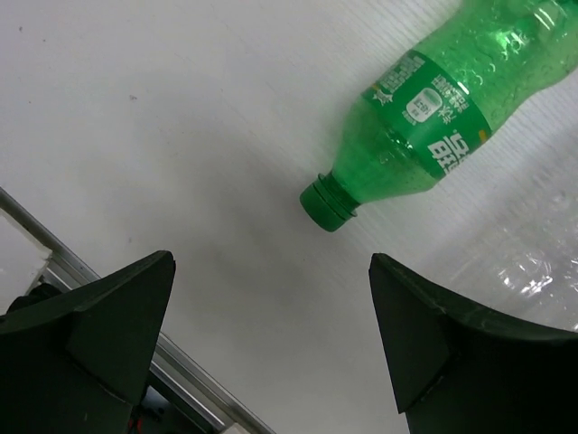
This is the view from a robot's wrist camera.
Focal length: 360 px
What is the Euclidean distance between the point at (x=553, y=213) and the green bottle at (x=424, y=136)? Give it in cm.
I get 11.7 cm.
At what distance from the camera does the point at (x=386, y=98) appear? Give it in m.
Around 0.165 m.
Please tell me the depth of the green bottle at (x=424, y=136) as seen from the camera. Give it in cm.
The depth is 16.0 cm.
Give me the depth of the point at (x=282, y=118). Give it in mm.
The camera is 227 mm from the point at (x=282, y=118).
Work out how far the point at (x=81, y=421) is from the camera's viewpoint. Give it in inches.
3.3 in.
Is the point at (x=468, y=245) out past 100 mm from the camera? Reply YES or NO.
YES
